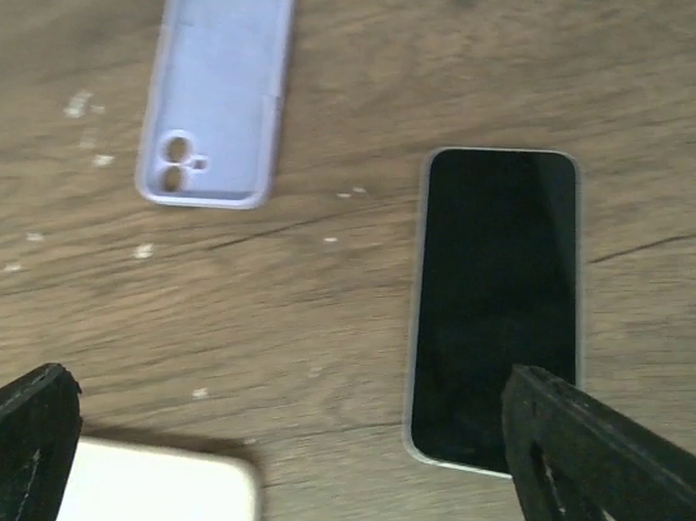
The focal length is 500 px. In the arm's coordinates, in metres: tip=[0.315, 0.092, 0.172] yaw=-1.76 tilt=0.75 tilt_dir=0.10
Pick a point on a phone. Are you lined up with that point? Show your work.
Phone: at (497, 275)
Going straight down, the gripper lands at: (373, 374)
Gap right in the image ≈ 0.060 m
Gap up in the image ≈ 0.044 m
Image right, in the arm's axes = (cos(yaw), sin(yaw)) = (cos(-1.76), sin(-1.76)) = (-0.188, -0.982)
Image up, in the arm's axes = (-sin(yaw), cos(yaw)) = (0.982, -0.188)
Move = gap right × image right + gap up × image up = 0.060 × (-0.188, -0.982) + 0.044 × (0.982, -0.188) = (0.032, -0.067) m
Target = tip + move = (0.315, 0.092) + (0.032, -0.067) = (0.347, 0.025) m
Length of the move = √(0.032² + (-0.067)²) = 0.074 m
Lined up (within 0.02 m)? 0.074 ≥ 0.02, so no
